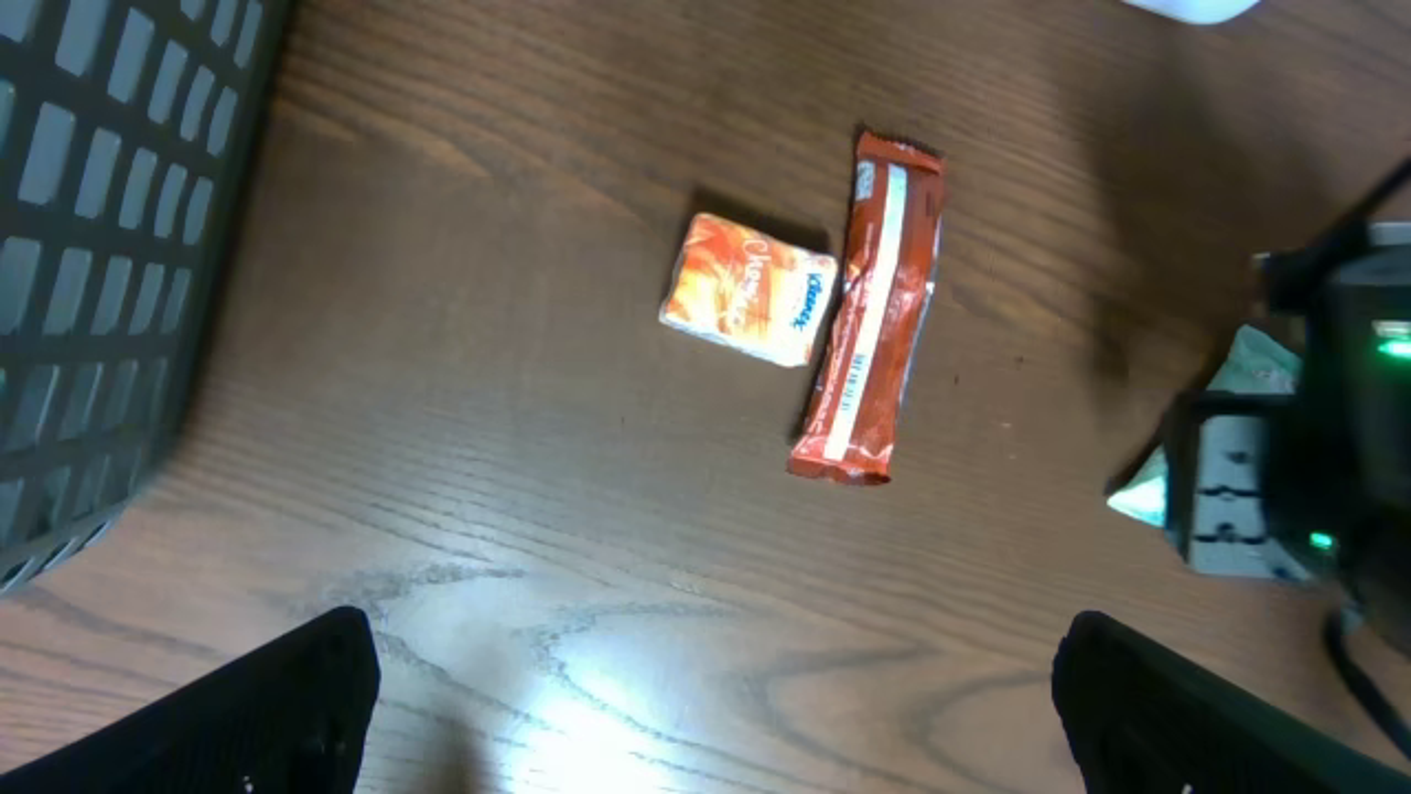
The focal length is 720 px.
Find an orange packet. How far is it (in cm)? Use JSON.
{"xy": [845, 444], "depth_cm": 34.9}
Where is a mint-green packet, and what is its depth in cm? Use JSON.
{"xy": [1262, 367], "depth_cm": 39.1}
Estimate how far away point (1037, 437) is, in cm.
39.1
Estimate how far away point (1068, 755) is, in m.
0.405
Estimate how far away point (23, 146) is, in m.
0.187
